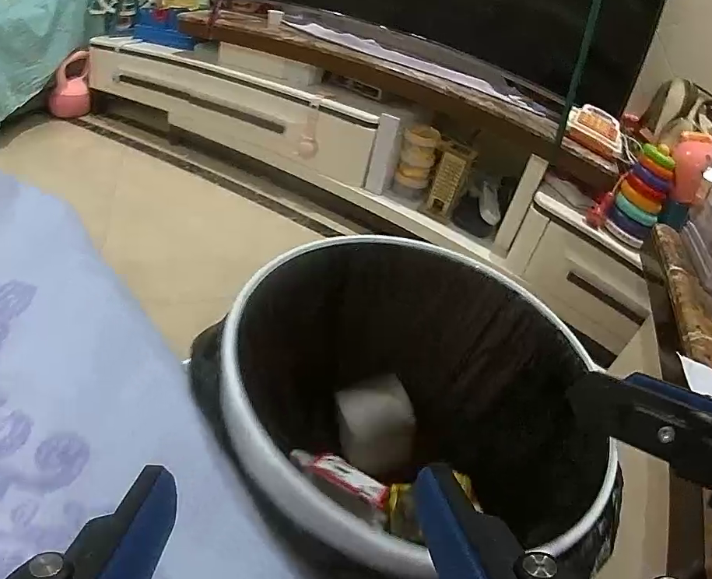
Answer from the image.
Query: What's the range from the camera to the table @ (65, 383)?
Result: 7.0 in
Query: I want to know how far the surface at (416, 37) is from the camera.
Result: 45.5 in
Query: does the surface at (177, 359) exceed 6 in in distance from the camera
Yes or no?
Result: Yes
Query: Can you tell me whether the surface at (488, 215) or the surface at (529, 22) is closer to the camera?
Result: The surface at (529, 22)
Query: If I'm looking through this camera, how far away is the surface at (165, 303)?
Result: 37.1 in
Query: Which one is closer to the lens, the surface at (639, 320) or the surface at (480, 489), in this image?
Result: The surface at (480, 489)
Query: The surface at (177, 359) from the table @ (65, 383), distance?
Result: 2.1 in
